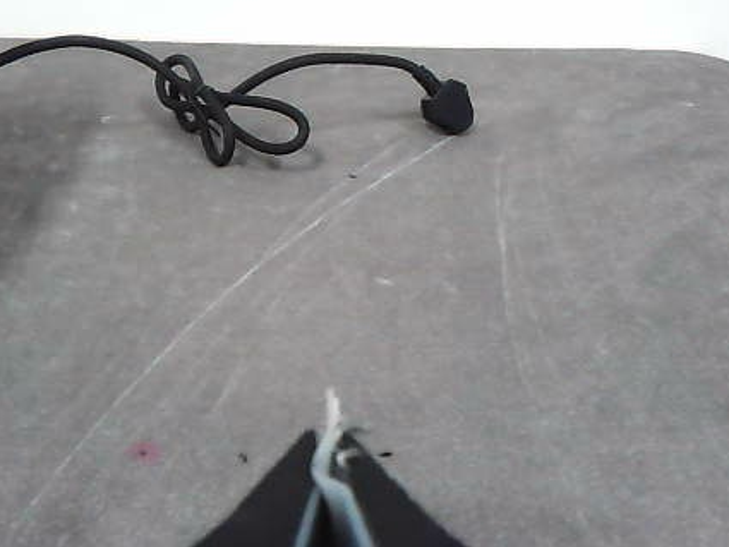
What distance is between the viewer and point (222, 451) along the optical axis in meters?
0.28

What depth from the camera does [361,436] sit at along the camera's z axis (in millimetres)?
297

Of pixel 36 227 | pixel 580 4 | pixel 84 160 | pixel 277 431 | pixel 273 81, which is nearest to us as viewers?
pixel 277 431

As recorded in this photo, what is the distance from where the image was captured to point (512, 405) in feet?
1.04

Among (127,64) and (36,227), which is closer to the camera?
(36,227)

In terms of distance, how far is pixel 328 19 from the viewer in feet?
2.38

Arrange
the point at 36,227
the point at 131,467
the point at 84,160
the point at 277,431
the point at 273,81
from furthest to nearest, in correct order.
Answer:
the point at 273,81 > the point at 84,160 > the point at 36,227 > the point at 277,431 > the point at 131,467

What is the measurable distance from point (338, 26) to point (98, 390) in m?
0.51

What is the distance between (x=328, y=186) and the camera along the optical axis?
1.583 feet

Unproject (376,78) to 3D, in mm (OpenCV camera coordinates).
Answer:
(10, -166, 665)

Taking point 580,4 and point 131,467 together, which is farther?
point 580,4

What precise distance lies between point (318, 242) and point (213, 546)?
1.111ft

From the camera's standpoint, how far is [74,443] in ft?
0.92

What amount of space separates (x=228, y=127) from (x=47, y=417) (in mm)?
248

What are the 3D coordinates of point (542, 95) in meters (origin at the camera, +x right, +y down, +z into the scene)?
(0.145, -0.146, 0.647)

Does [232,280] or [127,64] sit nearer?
[232,280]

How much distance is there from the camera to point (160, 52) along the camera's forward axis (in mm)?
691

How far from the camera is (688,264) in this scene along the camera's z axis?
0.42 m

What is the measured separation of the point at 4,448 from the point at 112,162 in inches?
10.09

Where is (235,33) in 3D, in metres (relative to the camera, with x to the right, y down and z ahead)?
(-0.120, -0.223, 0.722)

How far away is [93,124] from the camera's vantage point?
543 millimetres

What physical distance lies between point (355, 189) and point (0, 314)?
0.729 feet

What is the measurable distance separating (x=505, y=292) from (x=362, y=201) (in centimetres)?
11.8
